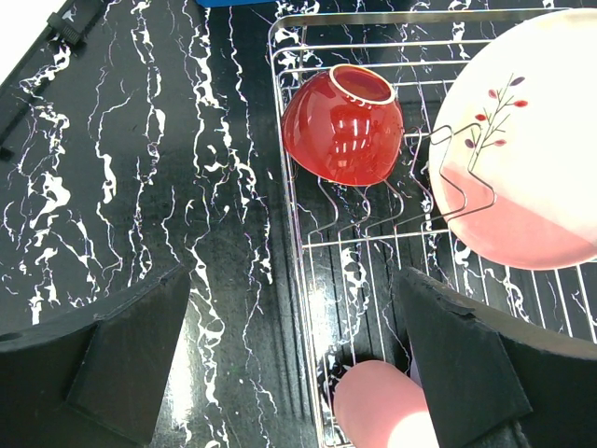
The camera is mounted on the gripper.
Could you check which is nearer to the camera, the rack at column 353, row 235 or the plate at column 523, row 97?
The plate
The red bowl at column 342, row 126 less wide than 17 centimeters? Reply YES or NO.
YES
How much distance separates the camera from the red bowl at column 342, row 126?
29.0 centimeters
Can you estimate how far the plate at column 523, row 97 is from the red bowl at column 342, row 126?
16.3 centimeters
